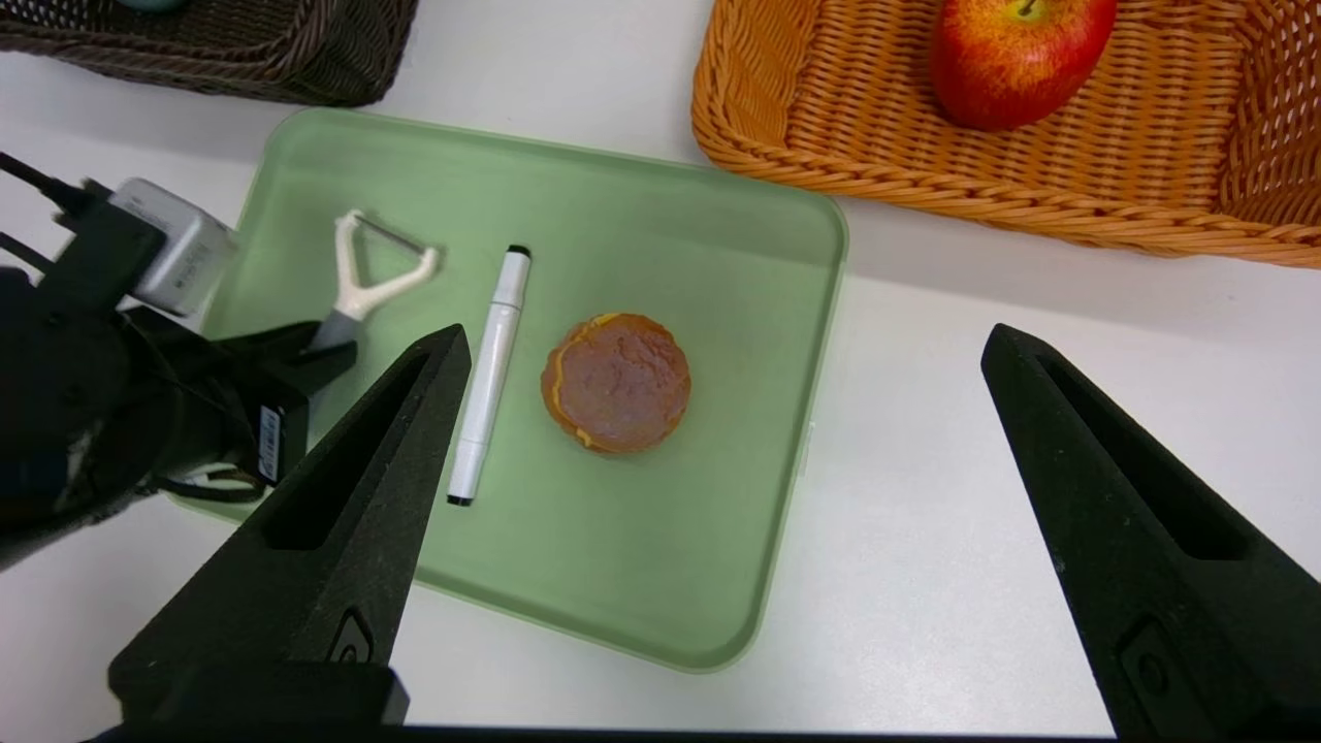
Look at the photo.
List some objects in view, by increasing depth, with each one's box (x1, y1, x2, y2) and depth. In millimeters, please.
red apple: [930, 0, 1117, 131]; 306 mm
brown round pastry: [541, 314, 691, 453]; 326 mm
orange wicker basket: [692, 0, 1321, 267]; 345 mm
green tray: [203, 110, 847, 671]; 361 mm
white marker: [447, 246, 531, 507]; 391 mm

